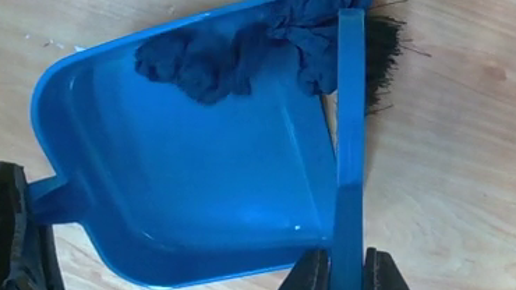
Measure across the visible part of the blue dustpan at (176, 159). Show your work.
Real size ≈ 12.5 cm
Edge pixels: (32, 202), (324, 116)
Size in the image = √((324 − 32)² + (202 − 116)²) = 304 px
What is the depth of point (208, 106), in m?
0.25
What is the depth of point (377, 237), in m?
0.28
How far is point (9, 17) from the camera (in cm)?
26.3
